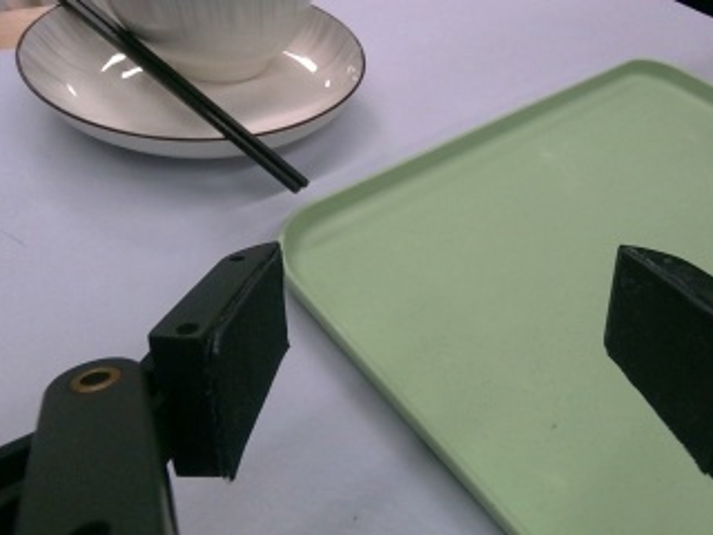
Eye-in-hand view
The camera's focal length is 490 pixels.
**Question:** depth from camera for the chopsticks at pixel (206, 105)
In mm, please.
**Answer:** 237mm.

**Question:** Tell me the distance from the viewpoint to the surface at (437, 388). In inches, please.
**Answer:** 7.3in.

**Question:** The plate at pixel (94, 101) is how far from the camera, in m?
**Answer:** 0.277m.

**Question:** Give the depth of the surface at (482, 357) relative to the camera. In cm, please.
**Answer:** 19.5cm.

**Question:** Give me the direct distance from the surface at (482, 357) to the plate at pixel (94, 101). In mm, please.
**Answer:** 247mm.

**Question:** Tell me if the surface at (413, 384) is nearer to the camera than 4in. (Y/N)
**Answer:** N.

